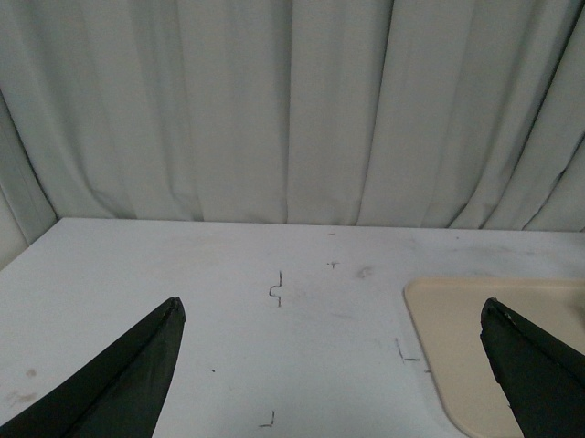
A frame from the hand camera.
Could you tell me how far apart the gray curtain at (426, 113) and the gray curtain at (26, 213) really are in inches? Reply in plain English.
The distance separating the gray curtain at (426, 113) and the gray curtain at (26, 213) is roughly 24 inches.
